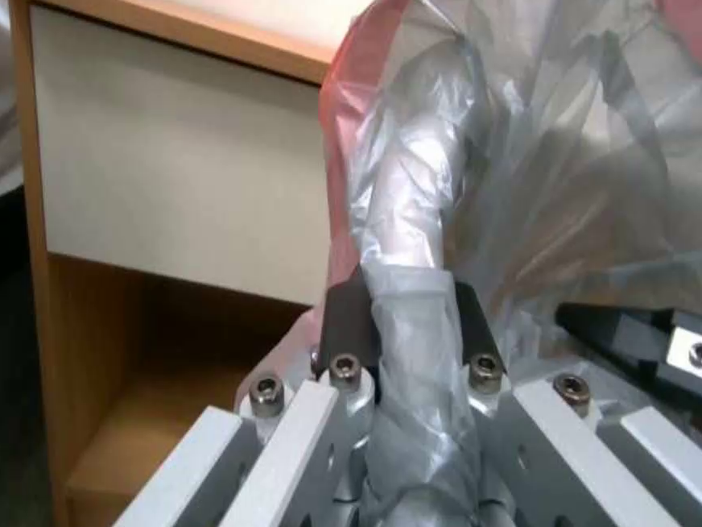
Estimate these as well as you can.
In this image, the depth of the spot at (165, 417) is roughly 524 millimeters.
From the viewpoint of this photo, the spot at (43, 97) is 297 millimeters away.
Of the spot at (54, 508) and the spot at (195, 178), the one in front from the camera's view is the spot at (195, 178).
Relative to the camera, the spot at (264, 264) sits at a depth of 348 millimeters.
The spot at (174, 387) appears at a camera distance of 562 millimeters.
